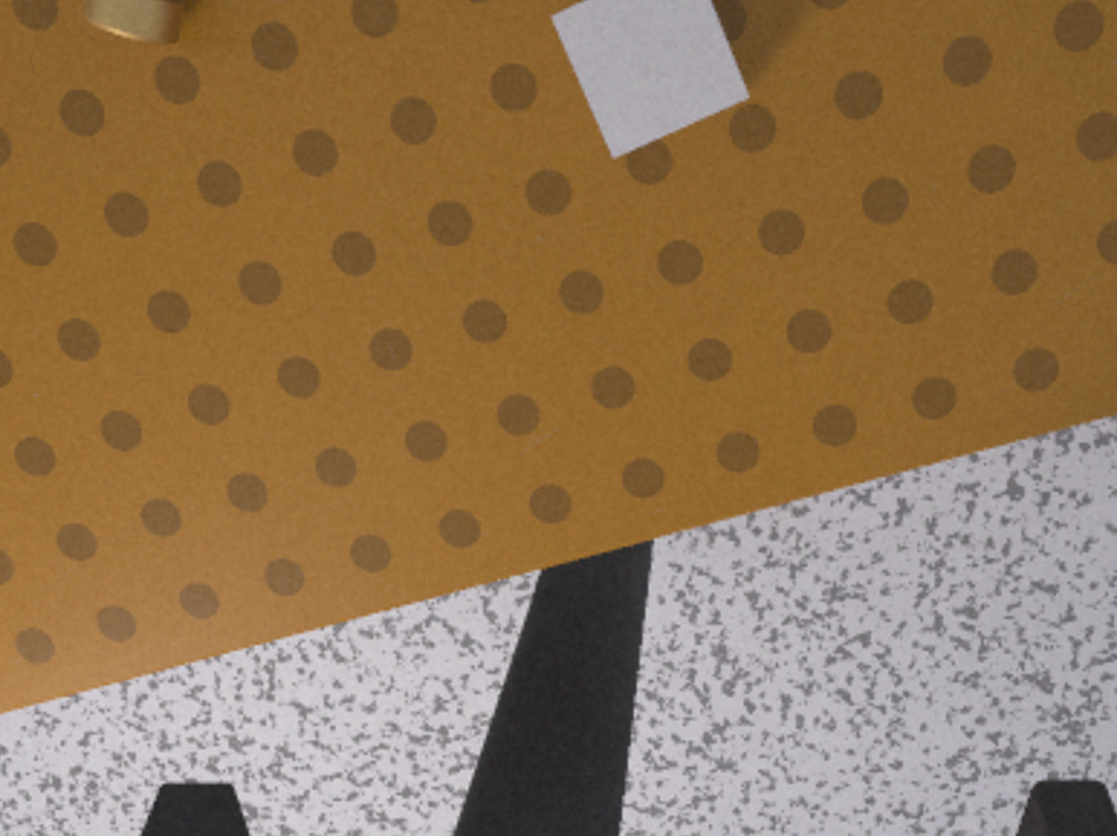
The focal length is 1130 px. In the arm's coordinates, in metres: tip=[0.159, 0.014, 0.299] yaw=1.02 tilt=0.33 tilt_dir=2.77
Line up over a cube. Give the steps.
Cube: at (652, 56)
Spot straight below the gripper: (687, 285)
Gap right in the picture: about -0.011 m
Gap up in the picture: about 0.081 m
Picture right, in the arm's axes = (cos(yaw), sin(yaw)) = (cos(1.02), sin(1.02)) = (0.523, 0.852)
Picture up, in the arm's axes = (-sin(yaw), cos(yaw)) = (-0.852, 0.523)
Move = gap right * picture right + gap up * picture up = -0.011 * (0.523, 0.852) + 0.081 * (-0.852, 0.523) = (-0.075, 0.033) m
Goal = tip + move = (0.159, 0.014) + (-0.075, 0.033) = (0.084, 0.047) m
Length of the move = sqrt((-0.075)^2 + 0.033^2) = 0.082 m
Lined up already (within 0.02 m)? 0.082 >= 0.02, so no
